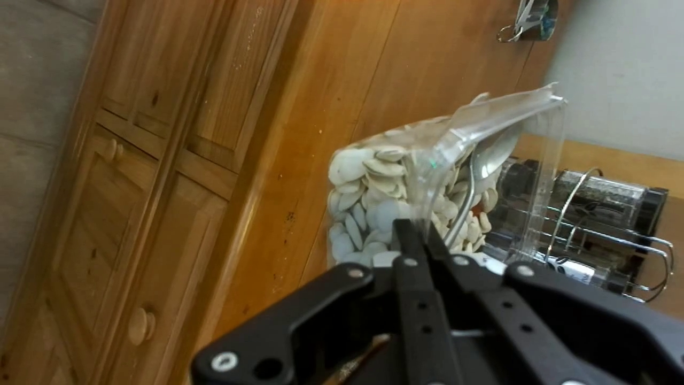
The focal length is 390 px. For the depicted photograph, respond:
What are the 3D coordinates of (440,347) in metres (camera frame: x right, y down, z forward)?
(0.020, 0.031, 0.081)

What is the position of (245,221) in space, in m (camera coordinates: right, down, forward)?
(-0.088, 0.023, 0.343)

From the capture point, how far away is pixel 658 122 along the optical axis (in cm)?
60.1

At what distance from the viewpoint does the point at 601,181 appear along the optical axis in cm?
41.3

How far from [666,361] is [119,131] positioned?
819 mm

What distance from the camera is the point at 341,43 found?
351mm

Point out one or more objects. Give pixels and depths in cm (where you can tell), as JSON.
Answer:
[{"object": "tub", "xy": [439, 154], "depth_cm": 16.6}, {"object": "spoon", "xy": [494, 152]}]

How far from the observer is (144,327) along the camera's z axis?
0.482 metres

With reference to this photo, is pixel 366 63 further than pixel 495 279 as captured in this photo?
Yes

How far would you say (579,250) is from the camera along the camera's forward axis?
0.397m

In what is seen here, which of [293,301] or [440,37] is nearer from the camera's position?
[293,301]

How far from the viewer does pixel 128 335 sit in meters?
0.531

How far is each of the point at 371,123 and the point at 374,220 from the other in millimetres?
248

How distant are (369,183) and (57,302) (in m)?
0.863

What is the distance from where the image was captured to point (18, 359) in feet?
2.867

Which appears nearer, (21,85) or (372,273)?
(372,273)

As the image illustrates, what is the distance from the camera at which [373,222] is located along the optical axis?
0.178m

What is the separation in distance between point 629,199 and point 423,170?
1.126 ft
